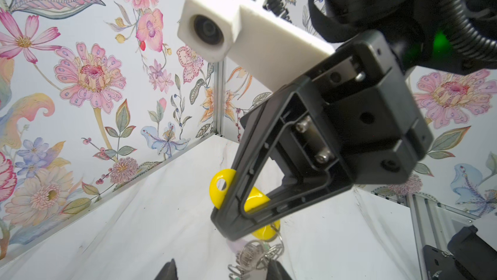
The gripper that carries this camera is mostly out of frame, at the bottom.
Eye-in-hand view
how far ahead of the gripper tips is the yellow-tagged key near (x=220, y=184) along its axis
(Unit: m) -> ~0.036 m
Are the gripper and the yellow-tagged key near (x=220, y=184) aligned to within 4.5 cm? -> yes
